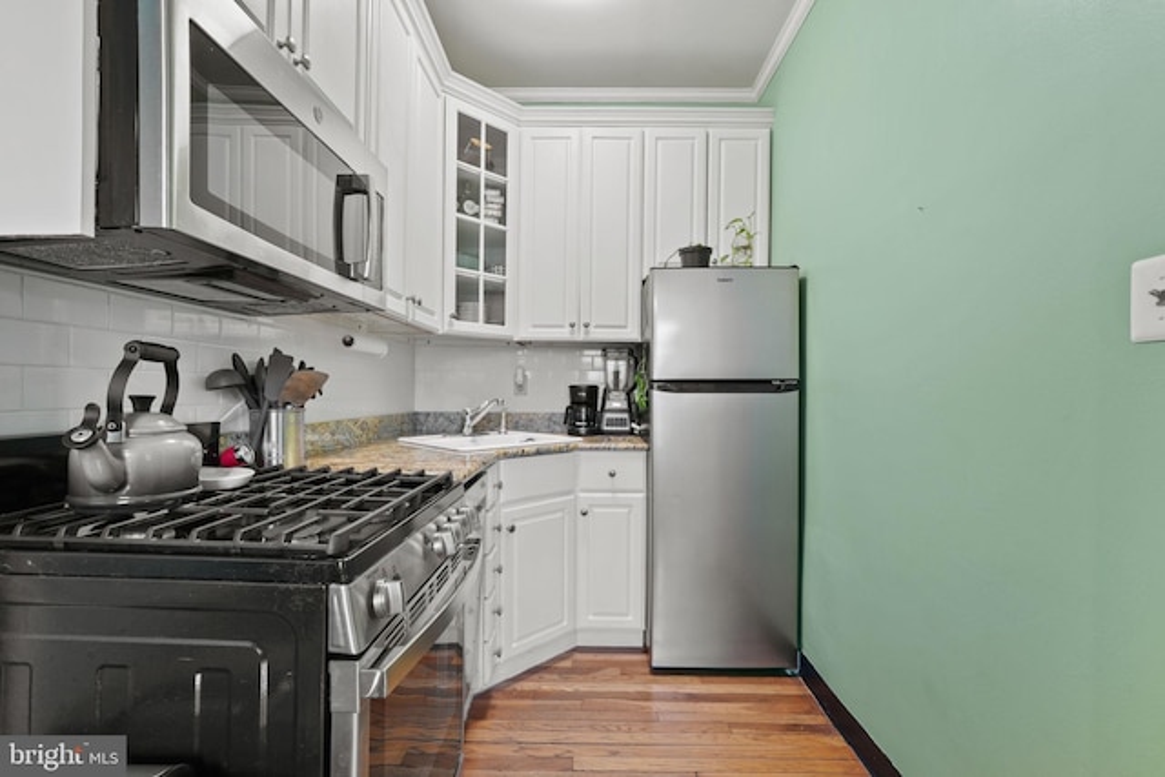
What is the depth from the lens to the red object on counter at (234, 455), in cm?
147.0
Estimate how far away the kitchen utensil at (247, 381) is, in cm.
159.5
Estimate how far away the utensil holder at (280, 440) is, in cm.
161.0
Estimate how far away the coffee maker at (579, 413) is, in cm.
295.3
